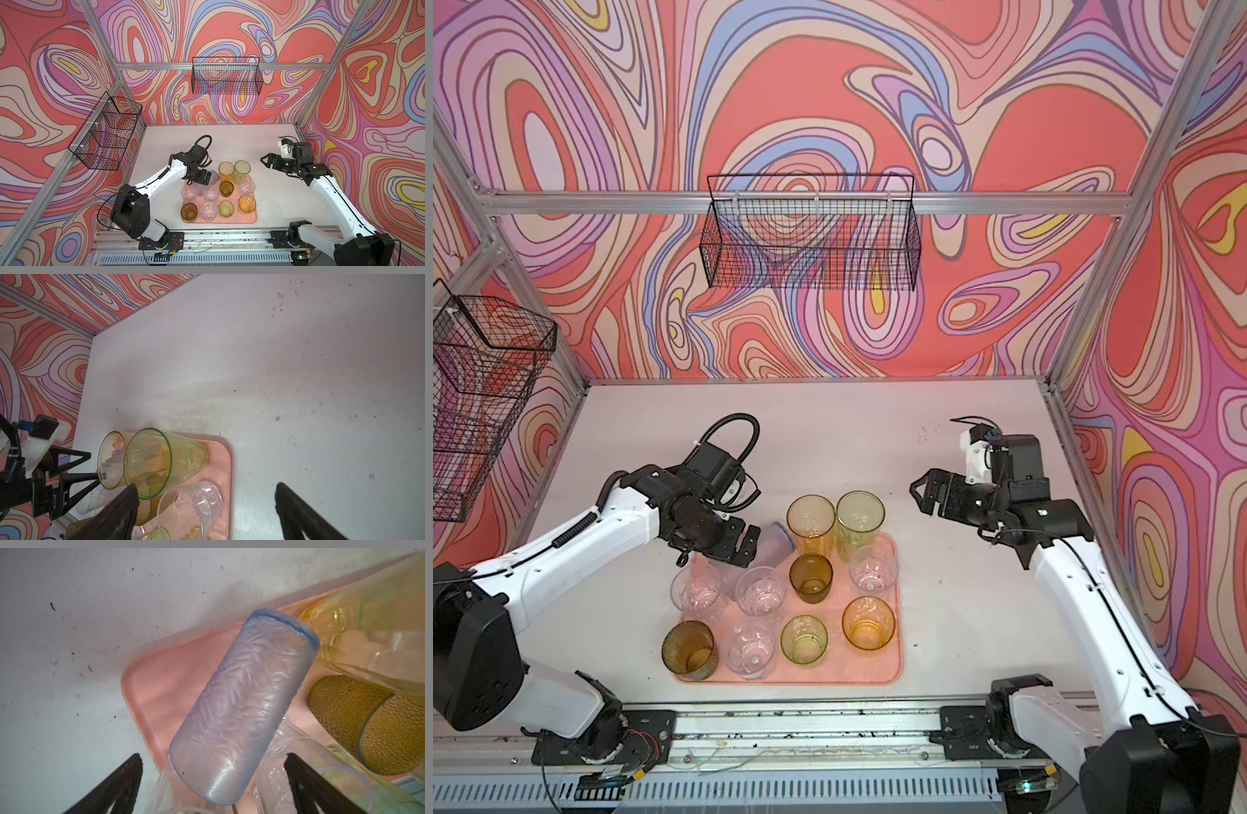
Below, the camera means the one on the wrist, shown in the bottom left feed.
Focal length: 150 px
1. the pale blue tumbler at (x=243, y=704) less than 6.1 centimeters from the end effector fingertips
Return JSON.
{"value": true}
